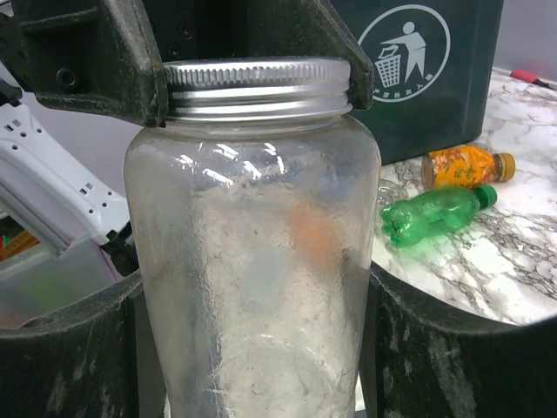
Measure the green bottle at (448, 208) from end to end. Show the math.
Physical size ≈ 16.2 cm
Edge pixels: (382, 230), (495, 193)
Size in the image = √((495 − 382)² + (230 − 193)²) = 119 px
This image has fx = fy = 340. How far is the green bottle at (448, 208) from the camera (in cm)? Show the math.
Distance from the camera = focal length × physical size / size in the image = 340 × 16.2 / 119 = 46.3 cm
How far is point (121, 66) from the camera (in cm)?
7.0
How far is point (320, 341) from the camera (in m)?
0.088
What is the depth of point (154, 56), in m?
0.066
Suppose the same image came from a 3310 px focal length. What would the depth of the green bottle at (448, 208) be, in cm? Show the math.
Distance from the camera = focal length × physical size / size in the image = 3310 × 16.2 / 119 = 450.6 cm
